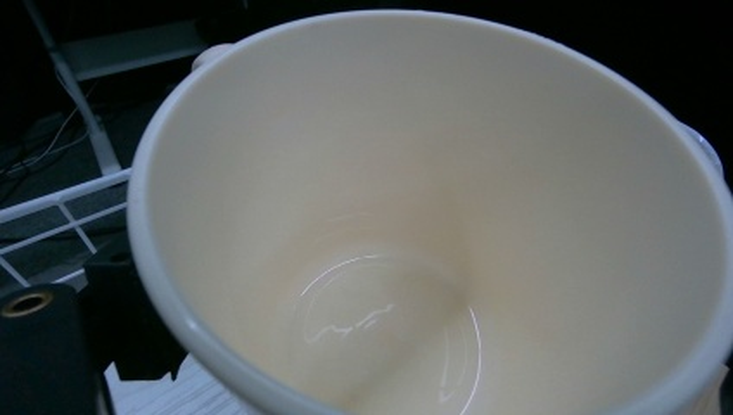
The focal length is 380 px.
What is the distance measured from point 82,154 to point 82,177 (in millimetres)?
148

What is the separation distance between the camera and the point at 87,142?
1586mm

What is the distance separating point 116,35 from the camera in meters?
1.491

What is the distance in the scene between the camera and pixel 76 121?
5.480 ft

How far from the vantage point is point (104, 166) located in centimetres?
145.6

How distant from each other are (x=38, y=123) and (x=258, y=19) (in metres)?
1.088

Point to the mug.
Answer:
(433,215)

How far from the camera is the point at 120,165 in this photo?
4.889 ft

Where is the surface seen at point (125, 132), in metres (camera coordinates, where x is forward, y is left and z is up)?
(1.649, 1.063, 0.331)

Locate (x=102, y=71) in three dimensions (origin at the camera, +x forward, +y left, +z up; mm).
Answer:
(1533, 1083, 558)

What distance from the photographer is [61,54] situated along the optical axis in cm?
140.3

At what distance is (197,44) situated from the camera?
1.652m

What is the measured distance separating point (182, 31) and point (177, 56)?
4.21 inches

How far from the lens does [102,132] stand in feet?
5.207
